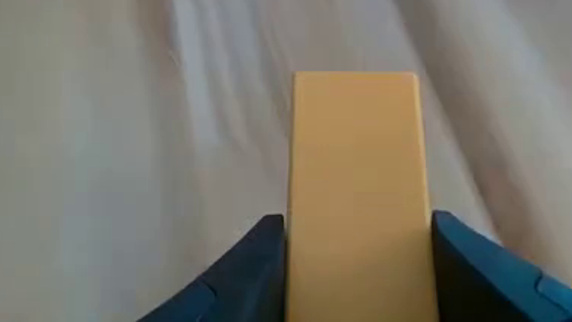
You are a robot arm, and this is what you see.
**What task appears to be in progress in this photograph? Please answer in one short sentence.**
The gripper appears to be grasping or holding a yellow-orange block.

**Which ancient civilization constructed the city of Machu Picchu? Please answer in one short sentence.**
Machu Picchu was constructed by the Inca civilization.

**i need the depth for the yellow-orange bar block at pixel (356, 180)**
4.3 in

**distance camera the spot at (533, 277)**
2.9 in

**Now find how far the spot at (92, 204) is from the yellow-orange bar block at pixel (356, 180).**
3.7 in

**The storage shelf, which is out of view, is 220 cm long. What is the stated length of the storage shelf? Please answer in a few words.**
220 cm

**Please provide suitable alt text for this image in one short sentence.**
A plain yellow-orange rectangular block sits between two dark gripper fingers against a blurry pale background.

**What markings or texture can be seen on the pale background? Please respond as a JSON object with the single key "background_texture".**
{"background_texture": "blurry, fold-like streaks of light and shadow"}

